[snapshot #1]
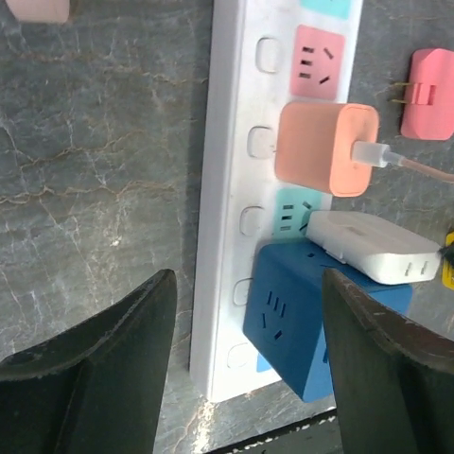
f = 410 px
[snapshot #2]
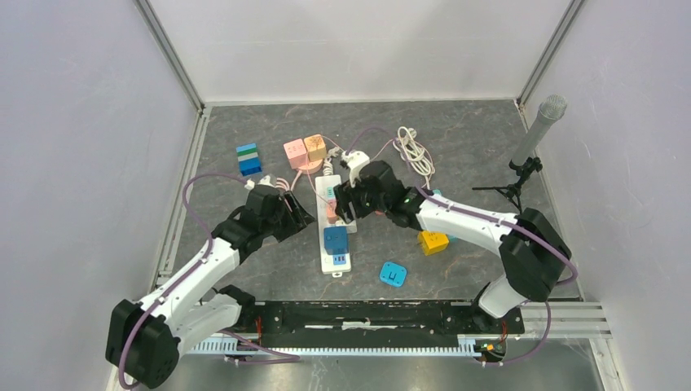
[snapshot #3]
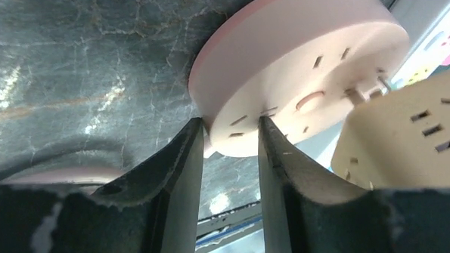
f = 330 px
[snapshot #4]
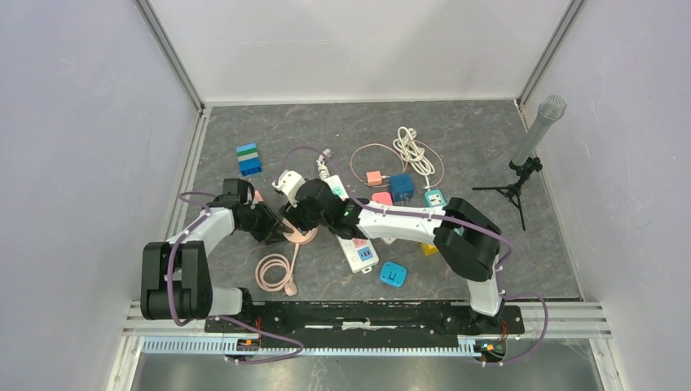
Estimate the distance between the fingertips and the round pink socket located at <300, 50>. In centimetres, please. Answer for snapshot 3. The gap is 5.1 centimetres.
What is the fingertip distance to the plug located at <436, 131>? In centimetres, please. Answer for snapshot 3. 8.3 centimetres from the fingertips.
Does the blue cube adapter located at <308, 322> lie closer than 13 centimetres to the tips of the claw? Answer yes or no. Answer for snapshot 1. Yes
